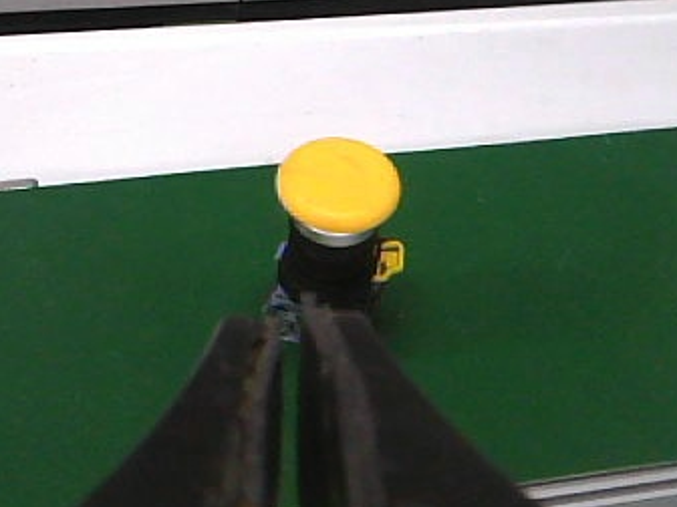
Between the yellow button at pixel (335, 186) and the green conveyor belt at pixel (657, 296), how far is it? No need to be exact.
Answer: 0.14 meters.
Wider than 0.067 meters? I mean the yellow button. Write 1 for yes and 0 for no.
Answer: 0
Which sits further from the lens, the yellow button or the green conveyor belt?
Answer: The green conveyor belt.
